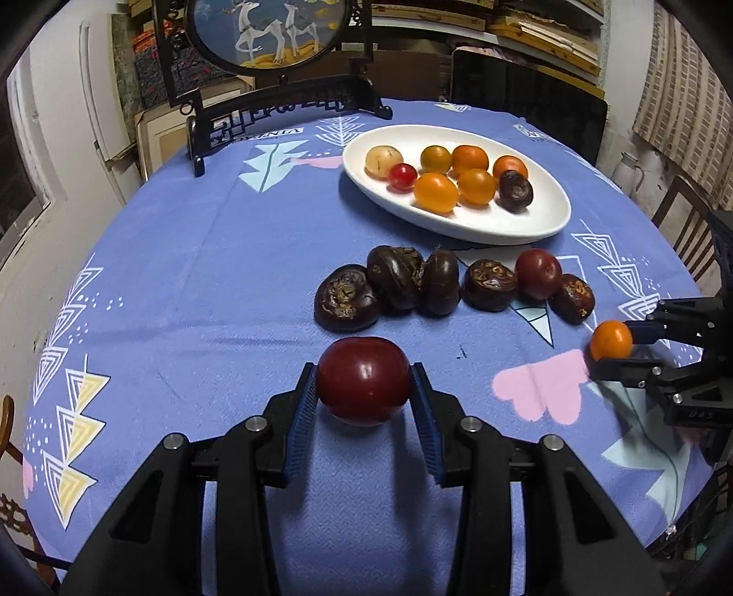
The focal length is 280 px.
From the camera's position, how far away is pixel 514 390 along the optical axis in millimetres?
144

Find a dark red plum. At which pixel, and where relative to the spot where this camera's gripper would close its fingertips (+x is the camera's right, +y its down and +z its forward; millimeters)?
(363, 380), offset (1, -7, -33)

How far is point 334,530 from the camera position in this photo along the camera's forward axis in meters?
0.10

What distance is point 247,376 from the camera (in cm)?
15.2

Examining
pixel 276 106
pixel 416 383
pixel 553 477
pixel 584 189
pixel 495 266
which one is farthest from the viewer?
pixel 276 106

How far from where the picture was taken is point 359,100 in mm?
489

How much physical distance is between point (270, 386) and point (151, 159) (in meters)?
1.47

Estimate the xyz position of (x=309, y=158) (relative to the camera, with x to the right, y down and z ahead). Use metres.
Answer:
(-0.071, -0.190, 0.336)

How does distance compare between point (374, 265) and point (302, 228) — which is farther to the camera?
point (302, 228)

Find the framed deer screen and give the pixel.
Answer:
[270,36]

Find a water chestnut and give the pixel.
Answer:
(515, 190)

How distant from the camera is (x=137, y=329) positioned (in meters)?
0.17

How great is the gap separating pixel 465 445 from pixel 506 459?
0.01 metres

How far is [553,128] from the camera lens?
1310 millimetres

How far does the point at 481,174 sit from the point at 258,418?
263mm

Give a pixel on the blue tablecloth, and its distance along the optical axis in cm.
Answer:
(183,274), 20.5 cm

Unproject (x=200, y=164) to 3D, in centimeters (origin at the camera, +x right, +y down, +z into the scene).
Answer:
(-24.1, -20.3, 33.2)

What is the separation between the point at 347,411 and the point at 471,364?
0.09 m

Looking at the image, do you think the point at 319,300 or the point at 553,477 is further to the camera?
the point at 319,300

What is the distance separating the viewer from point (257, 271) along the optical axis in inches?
8.12

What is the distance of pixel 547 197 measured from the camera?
0.847ft
